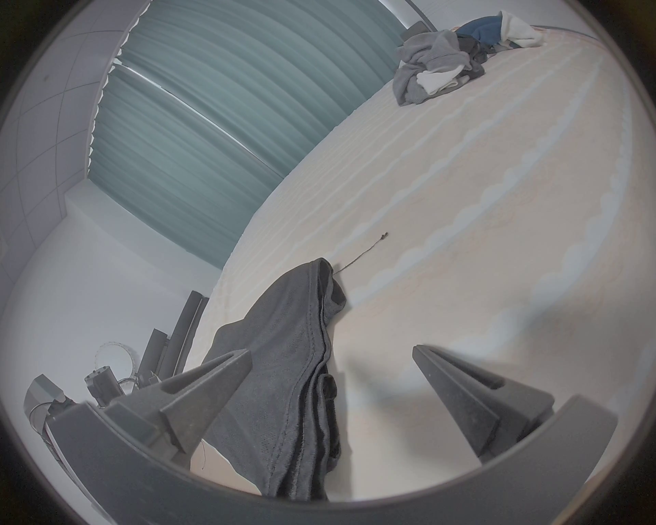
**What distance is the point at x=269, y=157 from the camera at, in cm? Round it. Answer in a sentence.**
The point at x=269, y=157 is at a depth of 138 cm.

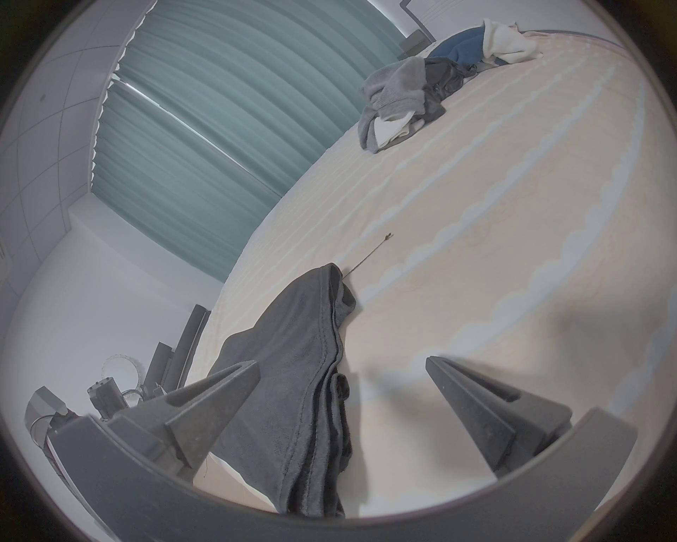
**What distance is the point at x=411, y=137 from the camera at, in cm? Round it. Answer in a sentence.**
The point at x=411, y=137 is at a depth of 27 cm.

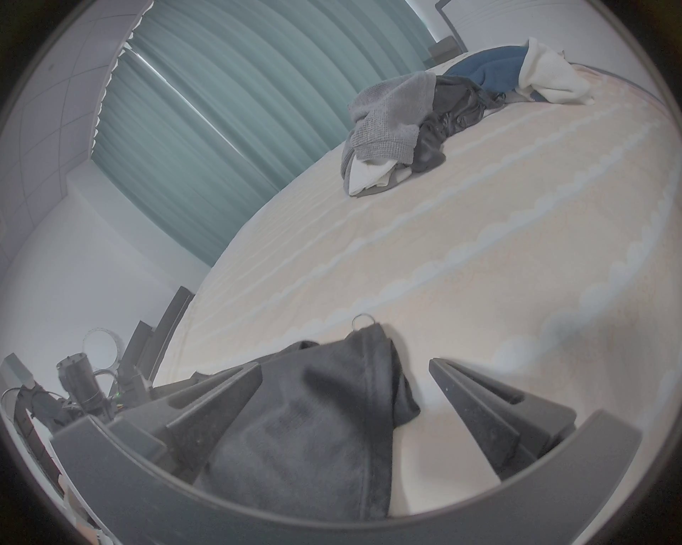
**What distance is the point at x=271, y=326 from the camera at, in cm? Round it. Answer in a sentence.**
The point at x=271, y=326 is at a depth of 22 cm.

